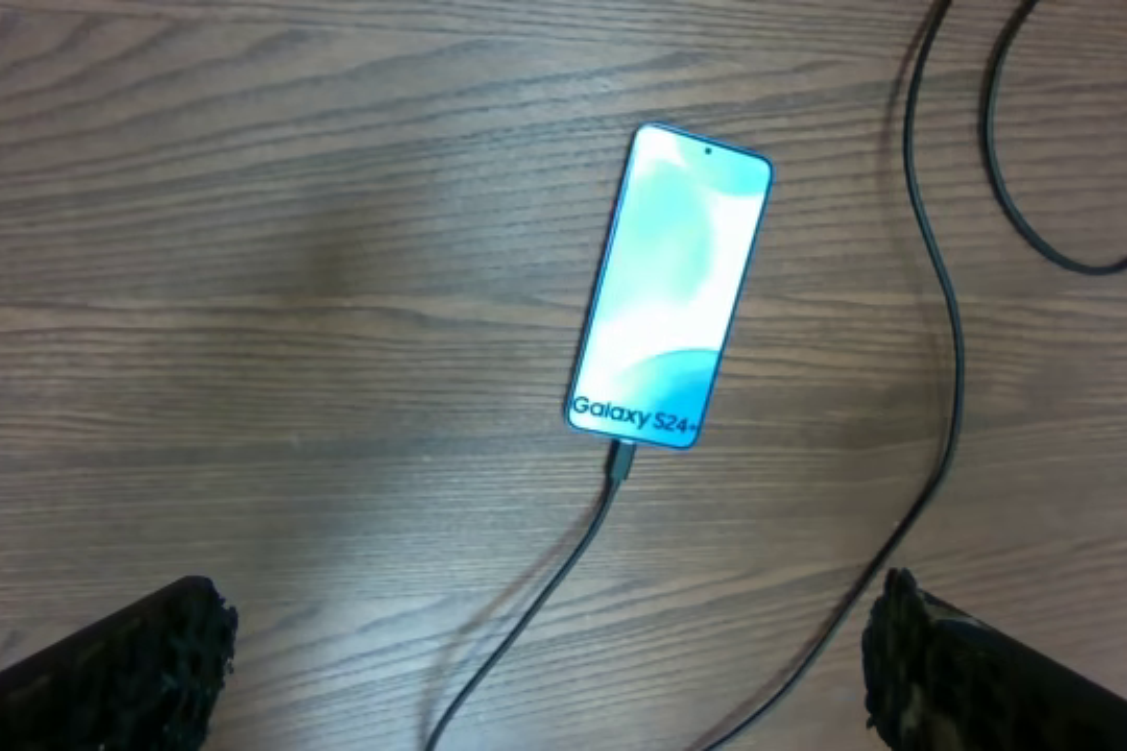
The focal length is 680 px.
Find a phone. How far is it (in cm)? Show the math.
Position in the image: (696, 184)
Opposite edges: (629, 438), (709, 138)
Size in the image = √((709 − 629)² + (438 − 138)²) = 310 px
True size ≈ 15.8 cm
Depth = focal length × true size / size in the image = 680 × 15.8 / 310 = 34.7 cm
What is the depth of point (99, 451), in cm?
32.5
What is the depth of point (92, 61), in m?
0.289
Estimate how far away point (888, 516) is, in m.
0.415
